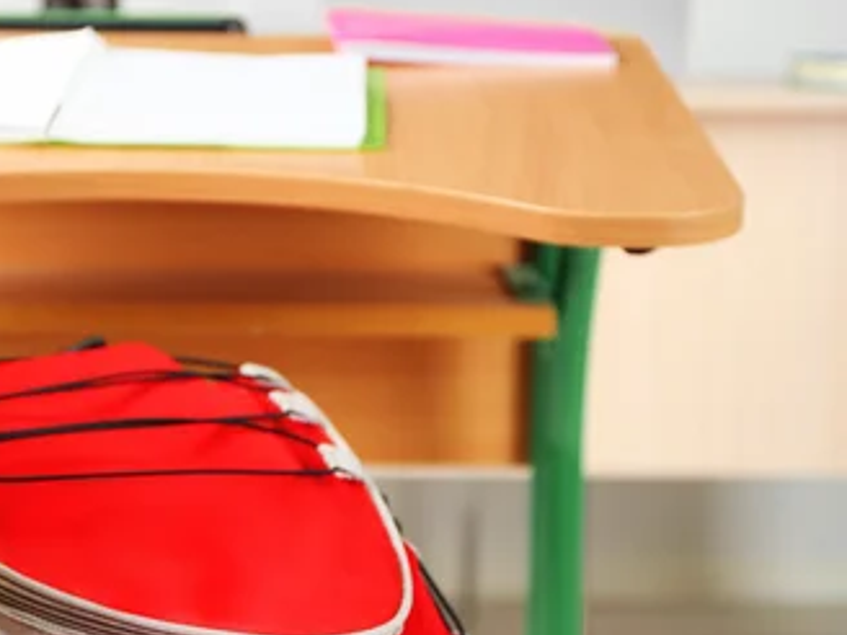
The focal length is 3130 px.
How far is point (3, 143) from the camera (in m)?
1.637
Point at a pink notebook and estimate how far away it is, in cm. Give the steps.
Location: (466, 40)
Endpoints: (329, 27), (615, 52)
Size in the image = √((615 - 329)² + (52 - 27)²) = 287 px
Physical size ≈ 18.7 cm
Depth = focal length · physical size / size in the image = 3130 · 18.7 / 287 = 203.9 cm
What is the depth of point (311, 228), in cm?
198.9
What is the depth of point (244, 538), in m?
1.528
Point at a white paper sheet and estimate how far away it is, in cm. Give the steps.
Location: (218, 101)
Endpoints: (63, 104), (365, 99)
Size in the image = √((365 - 63)² + (104 - 99)²) = 302 px
Physical size ≈ 16.7 cm
Depth = focal length · physical size / size in the image = 3130 · 16.7 / 302 = 173.1 cm
